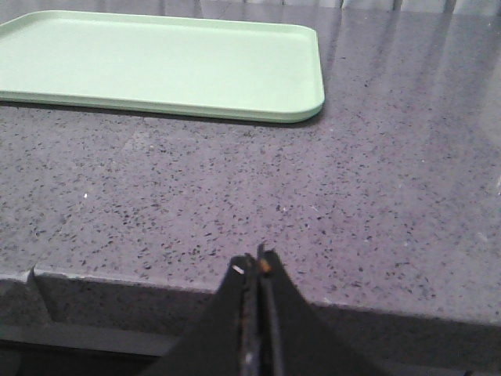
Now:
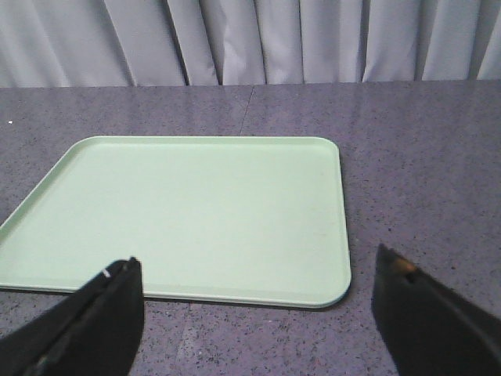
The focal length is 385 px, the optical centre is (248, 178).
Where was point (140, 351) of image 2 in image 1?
[80, 143]
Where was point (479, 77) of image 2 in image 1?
[454, 12]
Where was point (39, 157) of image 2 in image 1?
out of view
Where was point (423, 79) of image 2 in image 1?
[402, 10]
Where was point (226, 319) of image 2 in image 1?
[184, 128]
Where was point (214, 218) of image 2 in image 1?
[179, 67]
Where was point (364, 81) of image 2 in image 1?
[343, 7]
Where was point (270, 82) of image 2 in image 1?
[249, 2]
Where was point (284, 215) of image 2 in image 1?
[256, 70]
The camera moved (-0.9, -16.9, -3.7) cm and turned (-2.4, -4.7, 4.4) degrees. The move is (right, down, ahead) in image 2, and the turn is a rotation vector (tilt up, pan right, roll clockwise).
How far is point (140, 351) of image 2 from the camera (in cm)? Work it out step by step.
Same point in image 1: (80, 143)
Lens distortion: small
Without the rotation = (80, 143) rotated by (2.4, 4.7, -4.4) degrees = (113, 140)
Disparity in y = 140 - 351 = -211 px
Pixels from centre = 140 - 178 = -38 px
Depth = (focal length * move down - pixels from centre * move ahead) / disparity = (385 * (-16.9) - (-38) * (-3.7)) / (-211) = (-6506.5 - 140.6) / (-211) = -6647.1 / (-211) = 31.5 cm
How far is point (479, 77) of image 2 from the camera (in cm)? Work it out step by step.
Same point in image 1: (454, 12)
Lens distortion: small
Without the rotation = (454, 12) rotated by (2.4, 4.7, -4.4) degrees = (486, -34)
Disparity in y = -34 - 77 = -111 px
Pixels from centre = -34 - 178 = -212 px
Depth = (focal length * move down - pixels from centre * move ahead) / disparity = (385 * (-16.9) - (-212) * (-3.7)) / (-111) = (-6506.5 - 784.4) / (-111) = -7290.9 / (-111) = 65.7 cm
